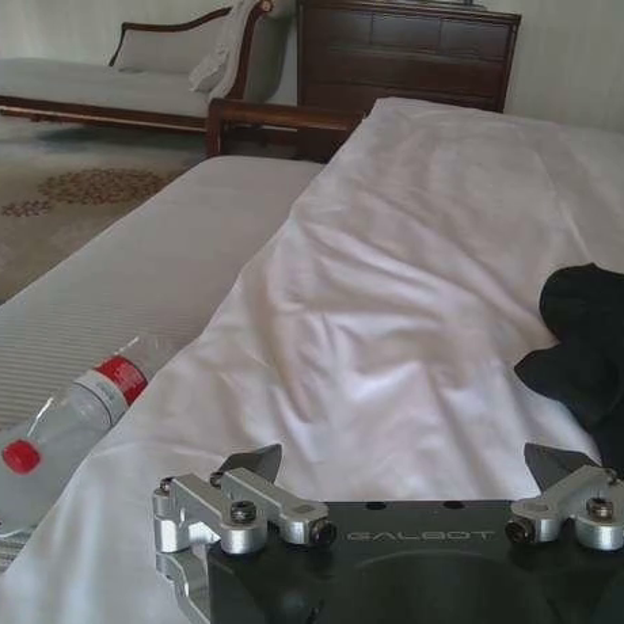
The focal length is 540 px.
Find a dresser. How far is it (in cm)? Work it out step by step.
Pixel: (365, 50)
Edges: (298, 55), (511, 56)
Apparent size = sqrt((511 - 298)^2 + (56 - 55)^2) = 213 px
Physical size: about 113.1 cm
Distance from the camera = focal length * physical size / apparent size = 540 * 113.1 / 213 = 286.7 cm
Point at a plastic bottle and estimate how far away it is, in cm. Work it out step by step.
Pixel: (79, 414)
Edges: (25, 474), (144, 335)
Apparent size = sqrt((144 - 25)^2 + (474 - 335)^2) = 183 px
Physical size: about 20.4 cm
Distance from the camera = focal length * physical size / apparent size = 540 * 20.4 / 183 = 60.2 cm
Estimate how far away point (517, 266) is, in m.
0.643
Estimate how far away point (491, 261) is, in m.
0.652
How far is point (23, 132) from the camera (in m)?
3.247
